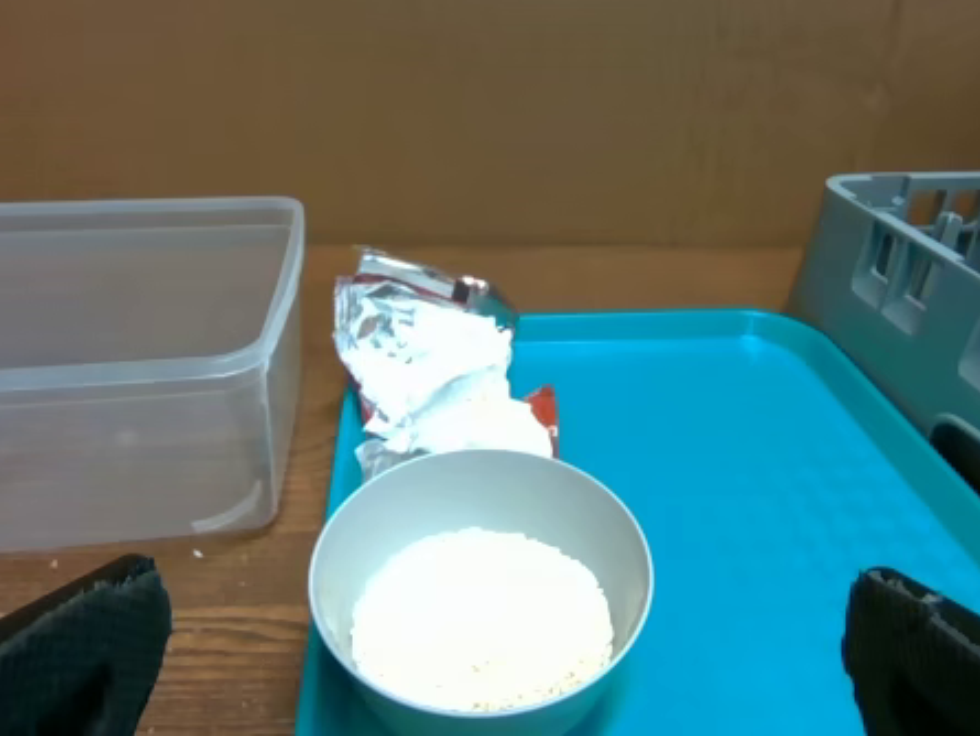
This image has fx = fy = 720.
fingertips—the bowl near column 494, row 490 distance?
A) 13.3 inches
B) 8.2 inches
B
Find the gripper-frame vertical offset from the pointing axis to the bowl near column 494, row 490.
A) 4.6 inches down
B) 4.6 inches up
A
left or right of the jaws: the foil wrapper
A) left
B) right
A
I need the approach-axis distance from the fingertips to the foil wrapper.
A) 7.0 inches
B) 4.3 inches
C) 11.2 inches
C
